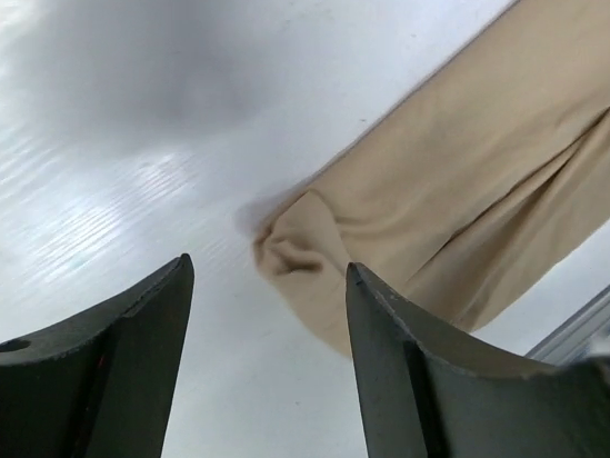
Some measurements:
### camera to the spot at pixel (541, 272) distance pls
I need it in metres. Round it. Return JSON.
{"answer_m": 0.37}

### How far is the spot at pixel (156, 412) from where the picture was taken (metres)? Round it. Return JSON.
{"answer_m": 0.11}

### How far away does the spot at pixel (76, 287) sit from the point where this was shot (metres)? Round it. Return JSON.
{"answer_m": 0.21}

### Please give distance of the spot at pixel (541, 272) from the spot at pixel (76, 287). I need it in metres. Round it. Return JSON.
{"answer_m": 0.35}

### Estimate the extra distance from the camera to the spot at pixel (539, 212) compared with the spot at pixel (240, 171). I need it in metres. Round it. Return JSON.
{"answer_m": 0.11}

### Which has more distance from the camera: the spot at pixel (409, 222) or the spot at pixel (377, 361)? Return JSON.
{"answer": "spot at pixel (409, 222)"}

